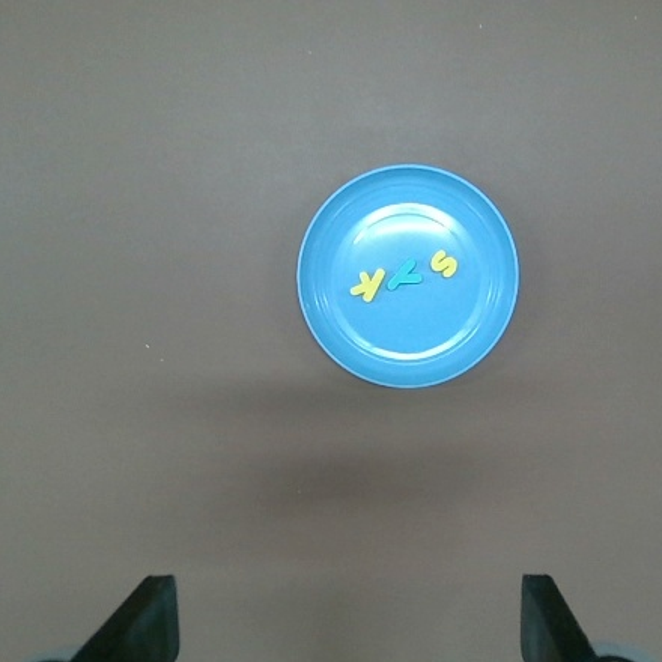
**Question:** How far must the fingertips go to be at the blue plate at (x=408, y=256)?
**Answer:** 403 mm

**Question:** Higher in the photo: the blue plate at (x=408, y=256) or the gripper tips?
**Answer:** the blue plate at (x=408, y=256)

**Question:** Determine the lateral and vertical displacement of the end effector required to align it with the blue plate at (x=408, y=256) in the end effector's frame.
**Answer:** 28 mm to the right and 131 mm up

